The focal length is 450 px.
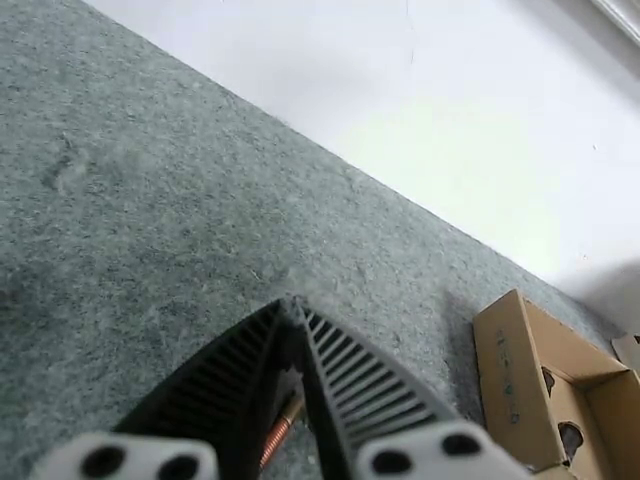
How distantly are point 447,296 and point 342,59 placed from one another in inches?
9.23

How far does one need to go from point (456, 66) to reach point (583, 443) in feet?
1.112

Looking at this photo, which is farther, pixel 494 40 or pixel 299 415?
pixel 494 40

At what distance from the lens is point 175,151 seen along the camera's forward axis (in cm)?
32.5

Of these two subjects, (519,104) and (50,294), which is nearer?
(50,294)

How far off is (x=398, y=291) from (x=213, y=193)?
0.166m

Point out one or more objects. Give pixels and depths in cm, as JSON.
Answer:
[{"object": "box", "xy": [520, 371], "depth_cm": 31.9}]

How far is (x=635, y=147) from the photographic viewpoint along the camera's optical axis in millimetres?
452

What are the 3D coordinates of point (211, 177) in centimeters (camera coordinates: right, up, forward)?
(-7.8, 4.6, 32.8)

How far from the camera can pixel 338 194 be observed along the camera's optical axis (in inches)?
16.48

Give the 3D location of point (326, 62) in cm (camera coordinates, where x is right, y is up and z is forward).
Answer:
(0.7, 16.2, 41.2)

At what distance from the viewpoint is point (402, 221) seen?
0.457 m

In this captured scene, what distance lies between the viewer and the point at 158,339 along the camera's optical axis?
8.68 inches

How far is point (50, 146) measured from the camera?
26.3 cm

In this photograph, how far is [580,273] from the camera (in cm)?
56.5

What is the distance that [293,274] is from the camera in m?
0.309

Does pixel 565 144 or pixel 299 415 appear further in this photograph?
pixel 565 144

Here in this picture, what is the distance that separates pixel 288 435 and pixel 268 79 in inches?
12.60
